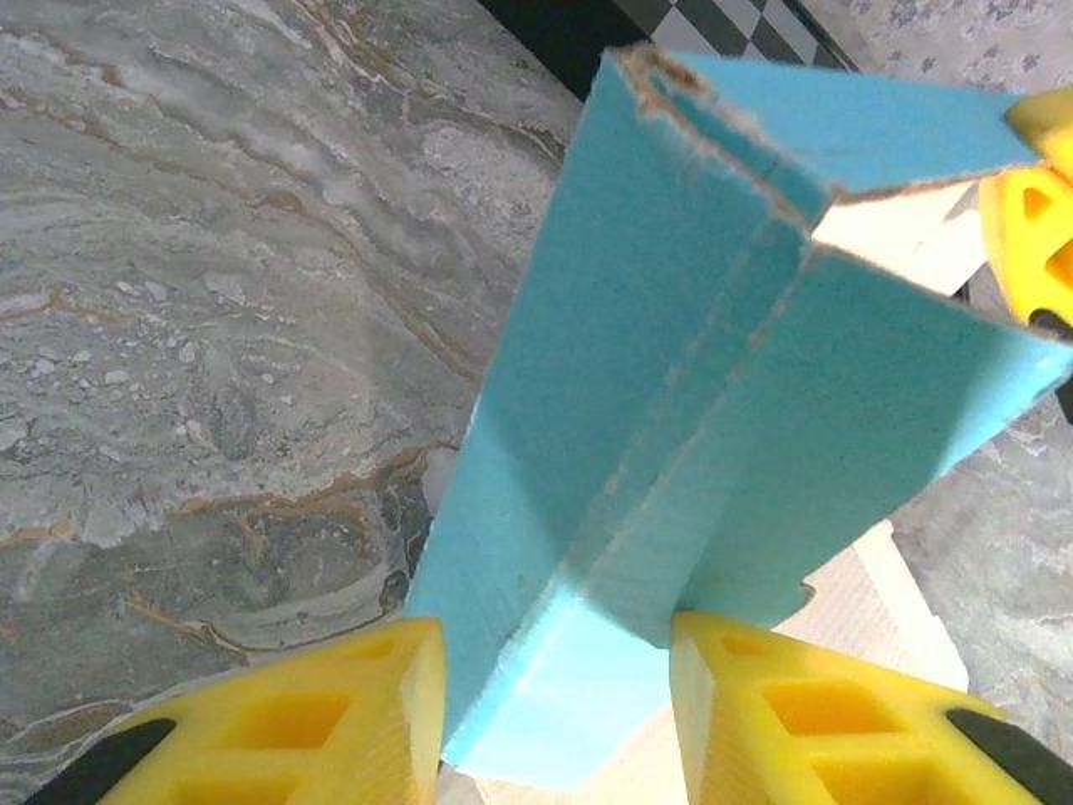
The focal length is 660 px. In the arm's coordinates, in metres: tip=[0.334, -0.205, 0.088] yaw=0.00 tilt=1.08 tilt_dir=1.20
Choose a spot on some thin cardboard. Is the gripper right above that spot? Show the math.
Thin cardboard: pixel (716, 393)
Spot straight below the gripper: (554, 651)
Offset right in the image ≈ -0.010 m (measured parallel to the ground, though from here the point appears right of the landing spot)
Offset up in the image ≈ 0.017 m
Image right, in the arm's axes = (cos(yaw), sin(yaw)) = (cos(0.00), sin(0.00)) = (1.000, 0.000)
Image up, in the arm's axes = (-sin(yaw), cos(yaw)) = (0.000, 1.000)
Move = offset right × image right + offset up × image up = -0.010 × (1.000, 0.000) + 0.017 × (0.000, 1.000) = (-0.010, 0.017) m
New position = tip + move = (0.334, -0.205) + (-0.010, 0.017) = (0.324, -0.188) m
Distance to move = √((-0.010)² + 0.017²) = 0.01972 m
Lined up (within 0.02 m)? 0.01972 < 0.02, so yes
